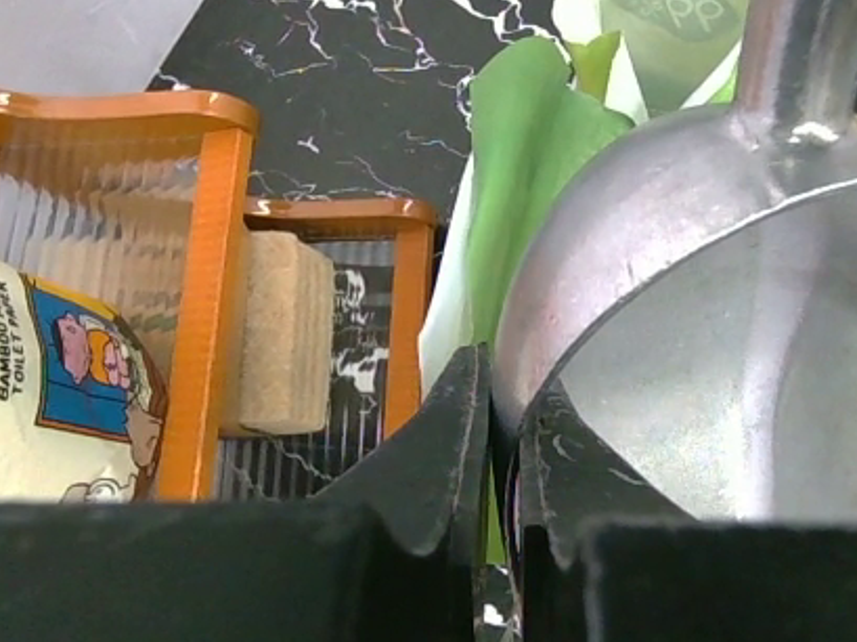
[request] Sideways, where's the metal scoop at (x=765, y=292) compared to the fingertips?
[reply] Taken left-right from the claw, the metal scoop at (x=765, y=292) is located 4.7 cm right.
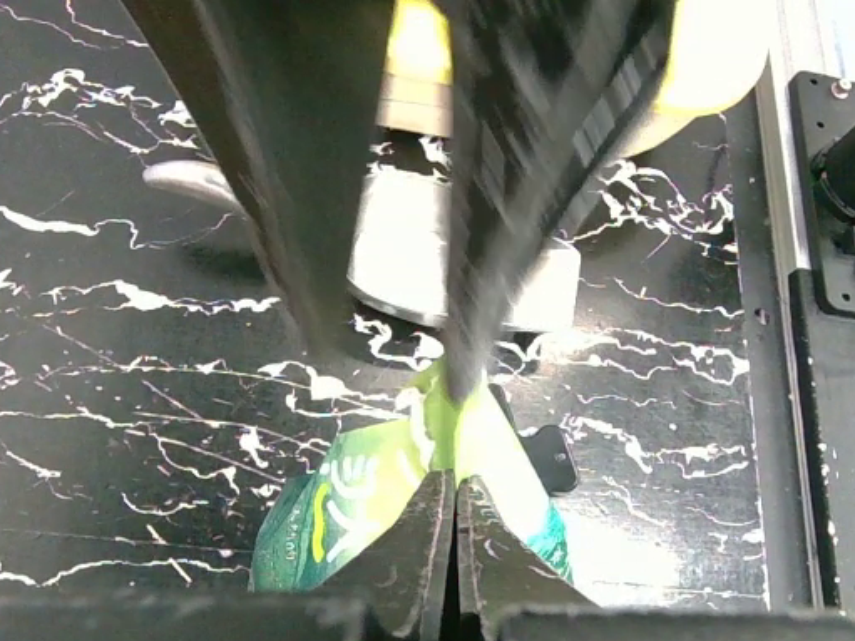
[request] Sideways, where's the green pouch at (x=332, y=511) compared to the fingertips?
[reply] Taken left-right from the claw, the green pouch at (x=332, y=511) is located 3.6 cm left.
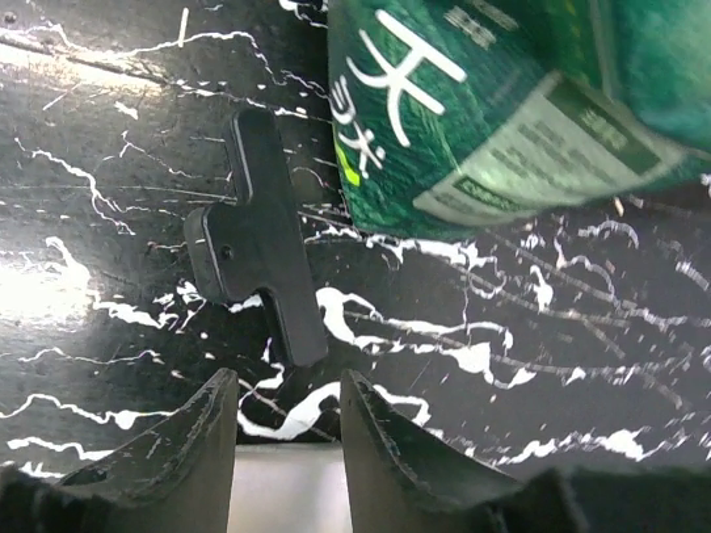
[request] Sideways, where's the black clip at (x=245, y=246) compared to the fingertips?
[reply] Taken left-right from the claw, the black clip at (x=245, y=246) is located 1.6 cm left.
